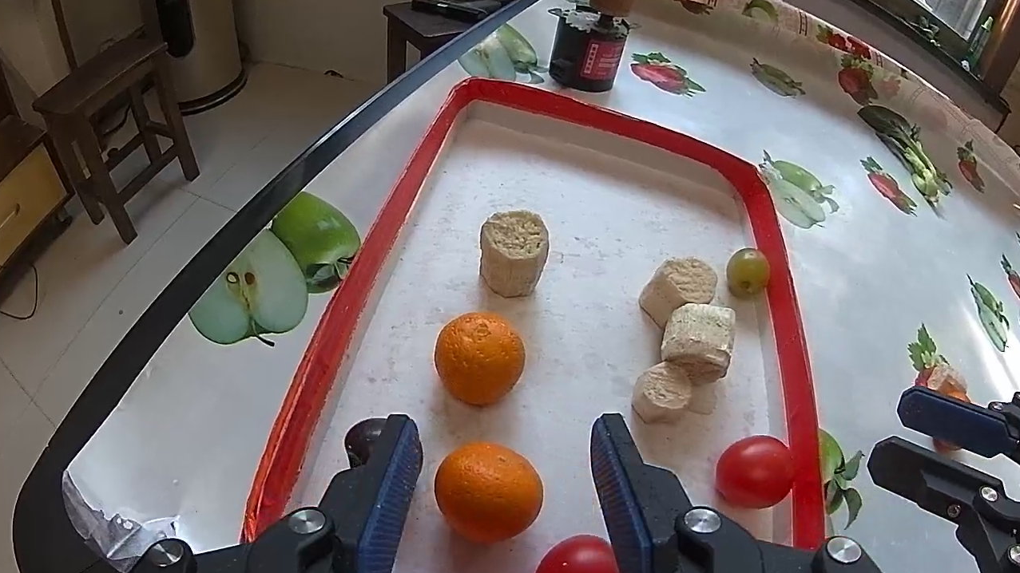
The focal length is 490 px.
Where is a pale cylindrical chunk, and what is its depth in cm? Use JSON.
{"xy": [512, 239], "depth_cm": 20.7}
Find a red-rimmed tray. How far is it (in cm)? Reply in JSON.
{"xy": [538, 142], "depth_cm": 30.8}
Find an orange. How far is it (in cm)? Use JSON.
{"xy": [486, 484], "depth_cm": 14.6}
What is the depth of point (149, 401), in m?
0.157
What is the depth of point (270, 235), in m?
0.211
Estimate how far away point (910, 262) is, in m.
0.319
